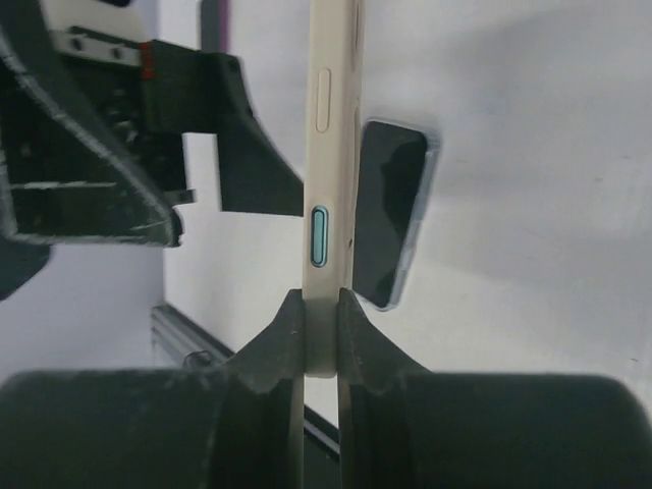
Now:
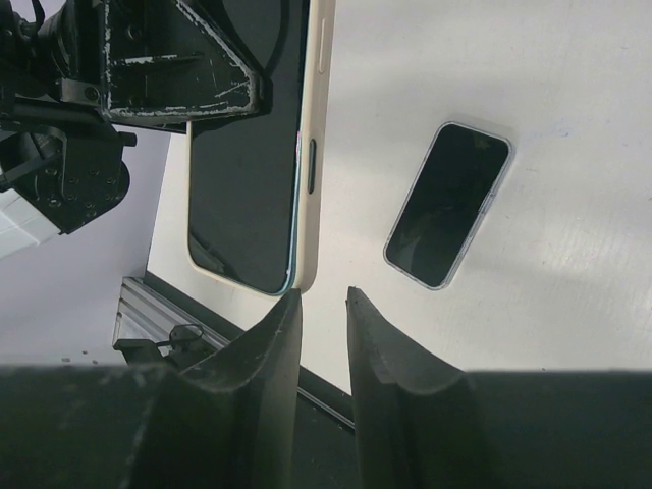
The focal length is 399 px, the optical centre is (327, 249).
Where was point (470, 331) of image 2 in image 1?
[426, 355]
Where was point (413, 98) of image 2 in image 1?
hidden
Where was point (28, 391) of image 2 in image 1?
on the gripper
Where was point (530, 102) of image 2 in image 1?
[447, 78]
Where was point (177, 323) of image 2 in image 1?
[192, 350]
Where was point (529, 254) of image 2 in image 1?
[471, 262]
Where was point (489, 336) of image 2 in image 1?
[445, 361]
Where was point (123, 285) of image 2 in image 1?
[152, 315]
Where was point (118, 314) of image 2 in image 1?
[153, 342]
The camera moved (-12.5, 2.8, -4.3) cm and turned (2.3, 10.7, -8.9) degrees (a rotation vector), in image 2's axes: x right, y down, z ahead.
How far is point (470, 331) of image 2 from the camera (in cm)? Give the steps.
Match in image 1: (426, 355)
Lens distortion: small
Without the rotation = (426, 355) rotated by (-2.3, -10.7, 8.9) degrees = (332, 378)
Disparity in x = 332 - 470 = -138 px
Pixels from centre = 332 - 327 = 5 px
Depth = (focal length × move right - pixels from centre × move ahead) / disparity = (399 × (-12.5) - 5 × (-4.3)) / (-138) = (-4987.5 - (-21.5)) / (-138) = -4966 / (-138) = 36.0 cm
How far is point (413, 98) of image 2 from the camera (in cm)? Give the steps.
Match in image 1: hidden, so can't triangulate
Estimated depth ≈ 40.3 cm
